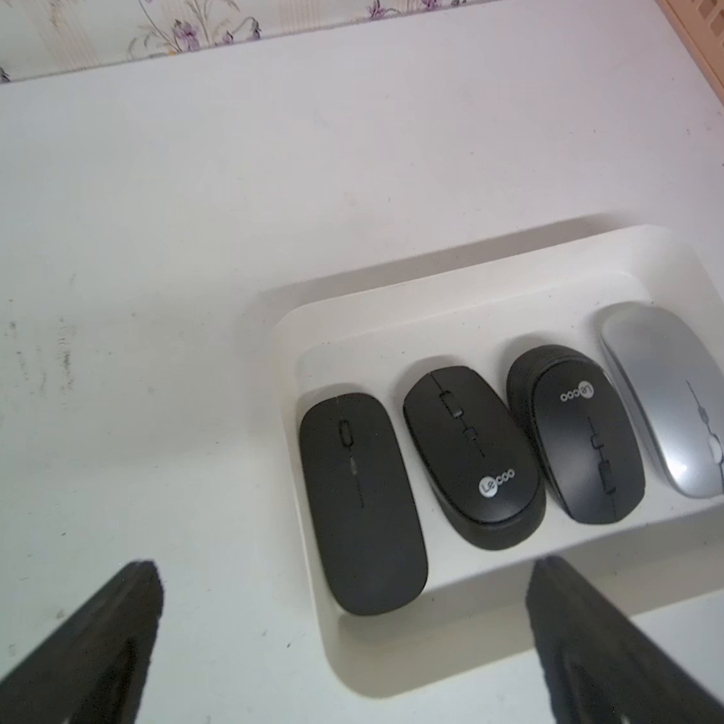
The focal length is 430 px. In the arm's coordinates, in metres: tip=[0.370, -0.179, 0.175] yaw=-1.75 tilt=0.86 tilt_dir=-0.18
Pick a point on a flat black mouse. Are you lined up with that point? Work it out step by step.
Flat black mouse: at (362, 501)
Going straight down, the gripper lands at: (350, 546)
Error right in the picture ≈ 0.007 m
Error up in the picture ≈ 0.023 m
Picture right, in the arm's axes = (cos(yaw), sin(yaw)) = (cos(-1.75), sin(-1.75)) = (-0.178, -0.984)
Picture up, in the arm's axes = (-sin(yaw), cos(yaw)) = (0.984, -0.178)
Move = error right × picture right + error up × picture up = 0.007 × (-0.178, -0.984) + 0.023 × (0.984, -0.178) = (0.021, -0.011) m
Target = tip + move = (0.370, -0.179) + (0.021, -0.011) = (0.391, -0.190) m
Distance to move = √(0.021² + (-0.011)²) = 0.024 m
Lined up (within 0.02 m)? 0.024 ≥ 0.02, so no
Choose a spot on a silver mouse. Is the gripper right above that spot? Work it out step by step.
Silver mouse: at (677, 398)
Going straight down, the gripper lands at: (350, 546)
Error right in the picture ≈ 0.198 m
Error up in the picture ≈ 0.075 m
Picture right, in the arm's axes = (cos(yaw), sin(yaw)) = (cos(-1.75), sin(-1.75)) = (-0.178, -0.984)
Picture up, in the arm's axes = (-sin(yaw), cos(yaw)) = (0.984, -0.178)
Move = error right × picture right + error up × picture up = 0.198 × (-0.178, -0.984) + 0.075 × (0.984, -0.178) = (0.039, -0.208) m
Target = tip + move = (0.370, -0.179) + (0.039, -0.208) = (0.409, -0.387) m
Distance to move = √(0.039² + (-0.208)²) = 0.212 m
Lined up (within 0.02 m)? 0.212 ≥ 0.02, so no
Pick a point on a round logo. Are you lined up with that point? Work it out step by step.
Round logo: at (490, 487)
Going straight down, the gripper lands at: (350, 546)
Error right in the picture ≈ 0.077 m
Error up in the picture ≈ 0.028 m
Picture right, in the arm's axes = (cos(yaw), sin(yaw)) = (cos(-1.75), sin(-1.75)) = (-0.178, -0.984)
Picture up, in the arm's axes = (-sin(yaw), cos(yaw)) = (0.984, -0.178)
Move = error right × picture right + error up × picture up = 0.077 × (-0.178, -0.984) + 0.028 × (0.984, -0.178) = (0.014, -0.081) m
Target = tip + move = (0.370, -0.179) + (0.014, -0.081) = (0.384, -0.260) m
Distance to move = √(0.014² + (-0.081)²) = 0.082 m
Lined up (within 0.02 m)? 0.082 ≥ 0.02, so no
